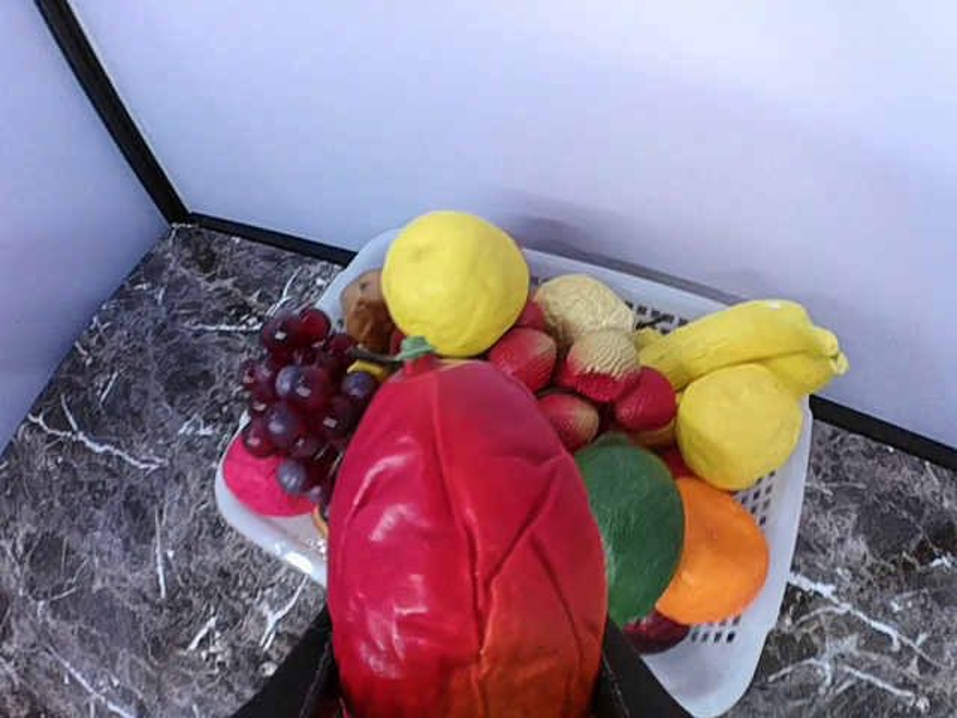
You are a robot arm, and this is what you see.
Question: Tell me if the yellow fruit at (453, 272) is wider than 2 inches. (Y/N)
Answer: Y

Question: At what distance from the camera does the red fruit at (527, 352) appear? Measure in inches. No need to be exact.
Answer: The distance from the camera to the red fruit at (527, 352) is 11 inches.

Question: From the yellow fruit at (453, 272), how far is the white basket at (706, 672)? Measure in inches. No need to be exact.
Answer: Measured in 3D, the distance from the yellow fruit at (453, 272) to the white basket at (706, 672) is 10 inches.

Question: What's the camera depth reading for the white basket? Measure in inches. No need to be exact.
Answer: Relative to the camera, the white basket sits at a depth of 9 inches.

